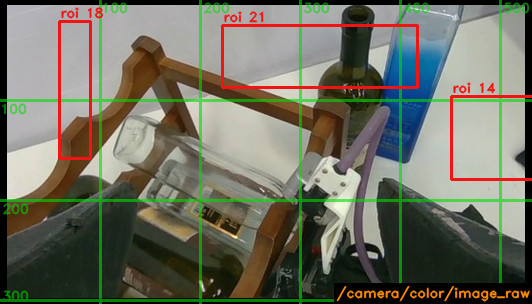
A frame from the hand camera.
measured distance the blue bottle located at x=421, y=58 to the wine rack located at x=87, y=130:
346 mm
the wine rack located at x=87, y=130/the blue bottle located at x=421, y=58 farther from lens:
the blue bottle
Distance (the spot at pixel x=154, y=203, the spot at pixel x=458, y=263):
479 mm
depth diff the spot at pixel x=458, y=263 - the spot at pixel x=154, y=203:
-440 mm
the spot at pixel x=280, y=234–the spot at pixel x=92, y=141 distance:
205 mm
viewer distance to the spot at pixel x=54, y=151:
689 mm
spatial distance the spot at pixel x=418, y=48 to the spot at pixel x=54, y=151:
587 mm
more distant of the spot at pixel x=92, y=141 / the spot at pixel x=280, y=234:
the spot at pixel x=92, y=141
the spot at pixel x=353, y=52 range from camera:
401 mm
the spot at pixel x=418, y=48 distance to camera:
430 mm
